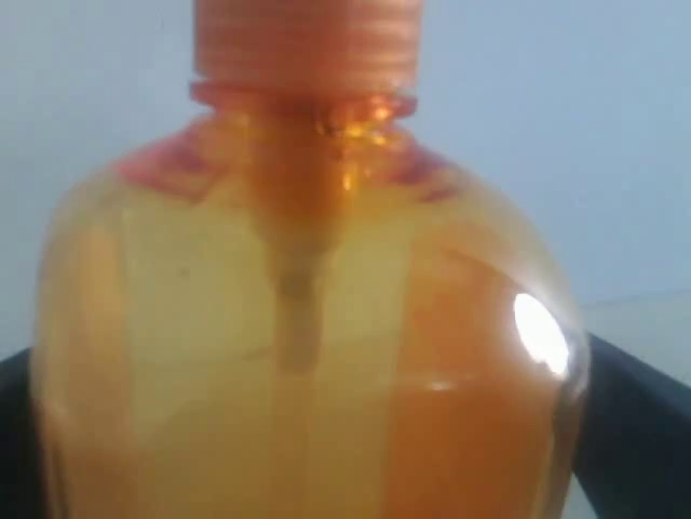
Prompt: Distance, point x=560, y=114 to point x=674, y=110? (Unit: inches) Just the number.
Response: 3.8

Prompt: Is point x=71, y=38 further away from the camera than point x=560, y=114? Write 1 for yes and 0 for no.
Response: 0

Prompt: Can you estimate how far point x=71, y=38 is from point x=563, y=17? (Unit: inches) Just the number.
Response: 11.9

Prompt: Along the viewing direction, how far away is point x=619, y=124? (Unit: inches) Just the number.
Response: 15.7

